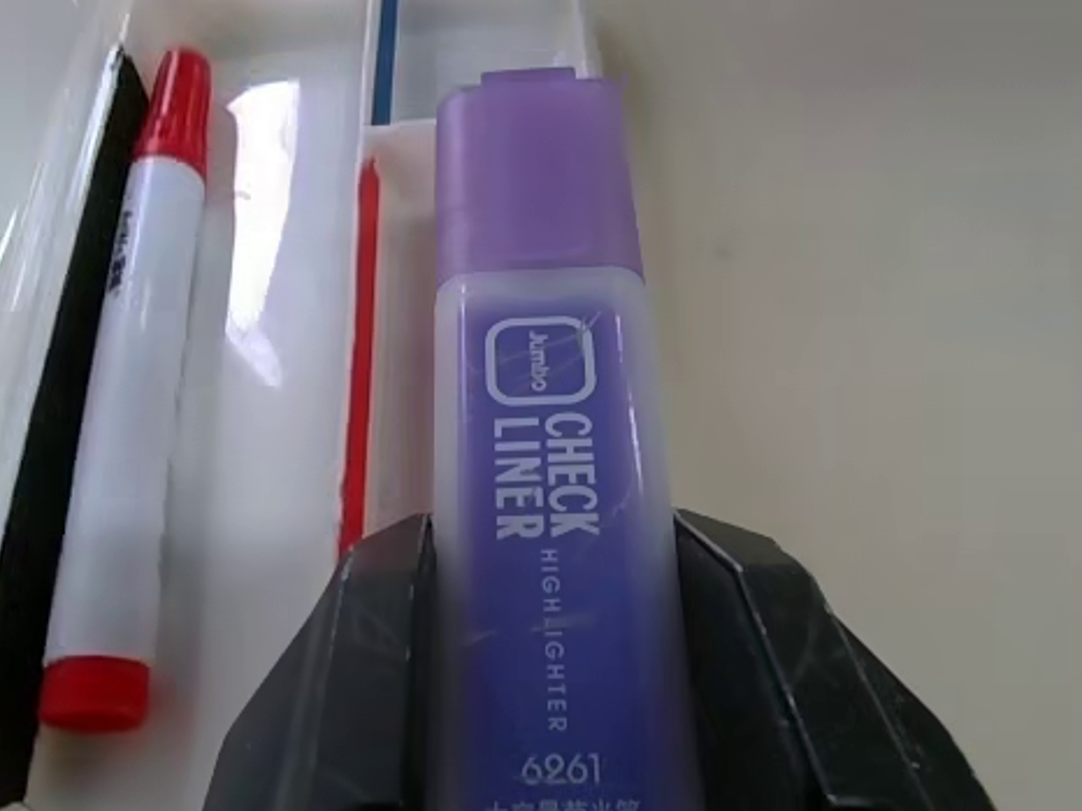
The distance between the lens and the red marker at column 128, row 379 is 5.6 in.
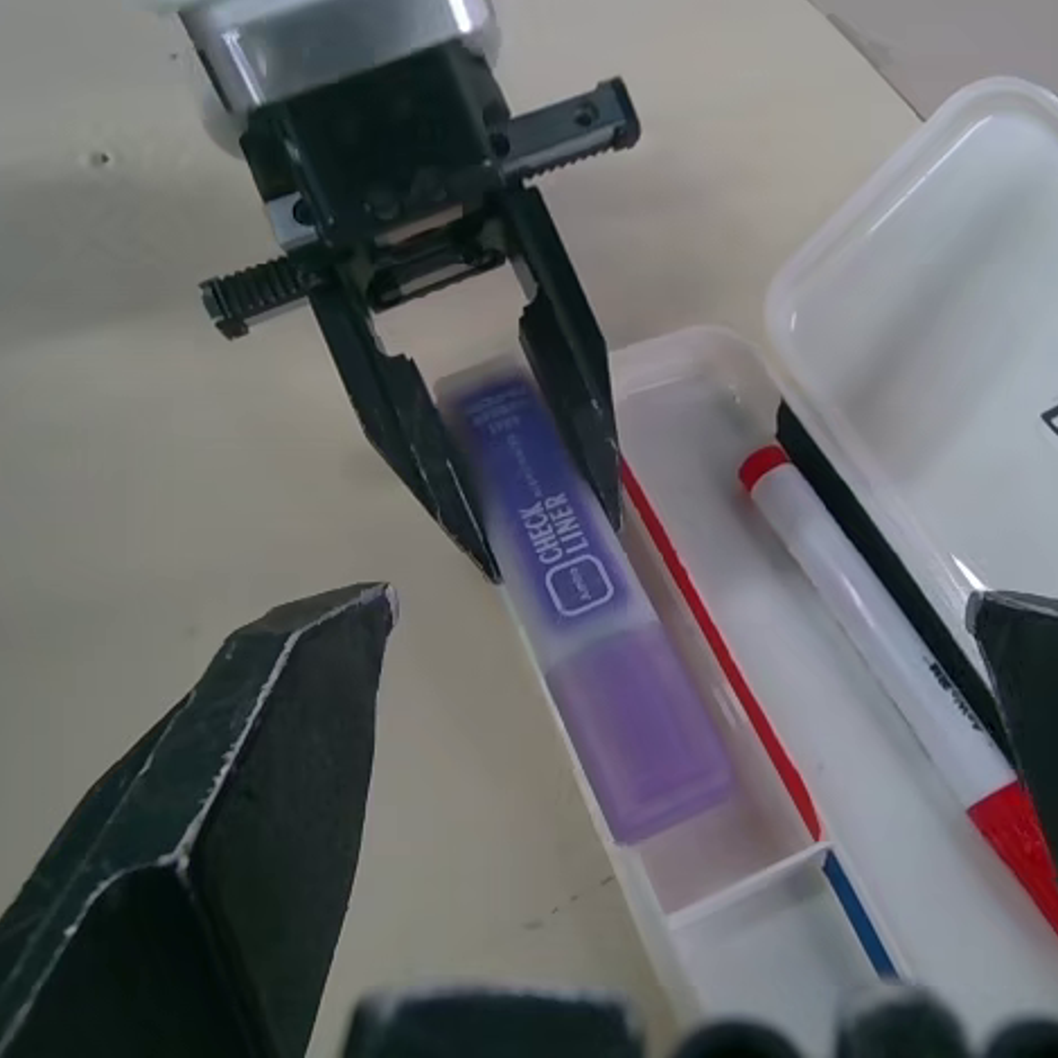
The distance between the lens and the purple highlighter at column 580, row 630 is 6.9 in.
